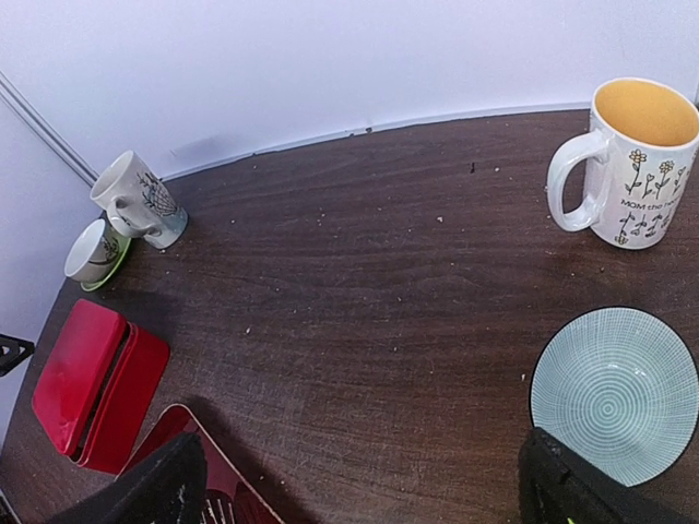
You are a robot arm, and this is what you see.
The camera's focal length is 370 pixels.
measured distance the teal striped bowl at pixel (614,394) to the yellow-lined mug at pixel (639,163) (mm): 154
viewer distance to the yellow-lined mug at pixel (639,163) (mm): 186
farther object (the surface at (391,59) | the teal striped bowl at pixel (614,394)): surface at (391,59)
